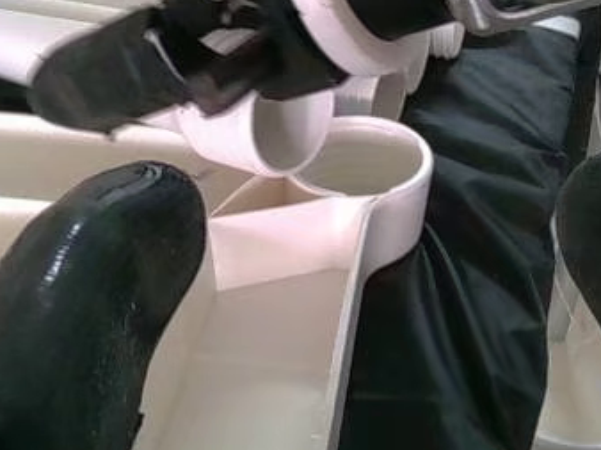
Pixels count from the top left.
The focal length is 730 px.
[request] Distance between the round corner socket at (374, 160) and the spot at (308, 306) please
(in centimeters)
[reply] I get 8.3cm.
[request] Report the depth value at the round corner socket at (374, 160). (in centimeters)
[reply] Somewhere near 27.8cm.
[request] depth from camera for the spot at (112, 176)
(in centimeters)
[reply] Maybe 8.7cm.
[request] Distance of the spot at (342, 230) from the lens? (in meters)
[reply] Depth: 0.231m.
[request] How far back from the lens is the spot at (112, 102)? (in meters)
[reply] Its depth is about 0.205m.
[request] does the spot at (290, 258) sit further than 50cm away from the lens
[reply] No
